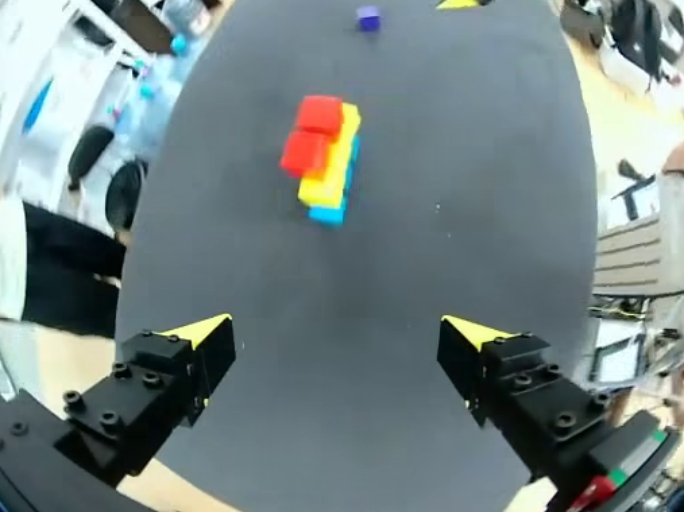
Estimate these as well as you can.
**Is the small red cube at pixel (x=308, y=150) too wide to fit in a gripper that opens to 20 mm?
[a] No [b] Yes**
[b]

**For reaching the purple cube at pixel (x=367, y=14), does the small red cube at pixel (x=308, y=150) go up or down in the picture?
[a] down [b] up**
[b]

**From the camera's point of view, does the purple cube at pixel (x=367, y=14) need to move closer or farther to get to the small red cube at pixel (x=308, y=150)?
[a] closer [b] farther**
[a]

